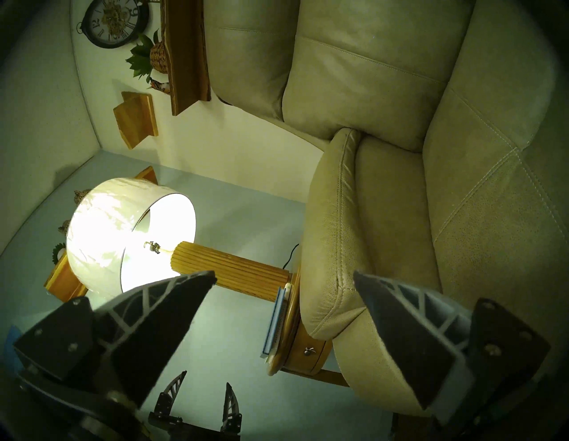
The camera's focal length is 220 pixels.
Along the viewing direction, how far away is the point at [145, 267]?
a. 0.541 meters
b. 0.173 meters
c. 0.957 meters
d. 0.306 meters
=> c. 0.957 meters
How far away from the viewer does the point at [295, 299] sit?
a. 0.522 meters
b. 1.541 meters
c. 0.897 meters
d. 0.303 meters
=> a. 0.522 meters
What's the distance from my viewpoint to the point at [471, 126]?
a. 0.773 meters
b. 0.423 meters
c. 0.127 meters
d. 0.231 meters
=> d. 0.231 meters
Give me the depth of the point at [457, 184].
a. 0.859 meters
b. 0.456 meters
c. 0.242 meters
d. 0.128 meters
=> c. 0.242 meters
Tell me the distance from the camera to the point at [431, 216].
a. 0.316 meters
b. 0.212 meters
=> a. 0.316 meters
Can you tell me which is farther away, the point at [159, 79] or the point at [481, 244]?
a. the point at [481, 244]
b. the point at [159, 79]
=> b. the point at [159, 79]
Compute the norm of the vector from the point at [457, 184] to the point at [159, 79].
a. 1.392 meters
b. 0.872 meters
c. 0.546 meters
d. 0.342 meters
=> a. 1.392 meters
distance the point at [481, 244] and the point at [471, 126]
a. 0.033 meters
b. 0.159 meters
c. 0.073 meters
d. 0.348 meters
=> b. 0.159 meters
